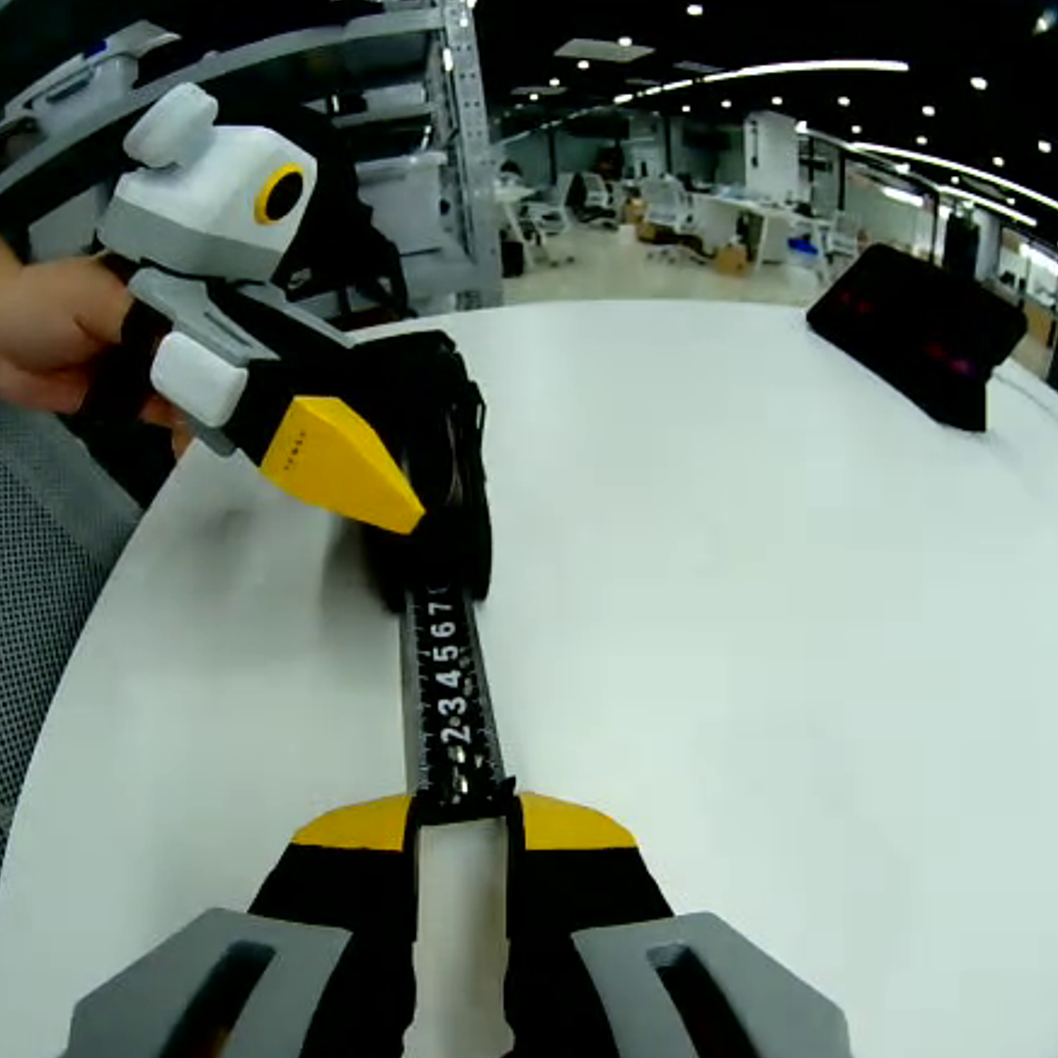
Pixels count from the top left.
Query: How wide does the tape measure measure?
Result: Approx. 0.022 metres.
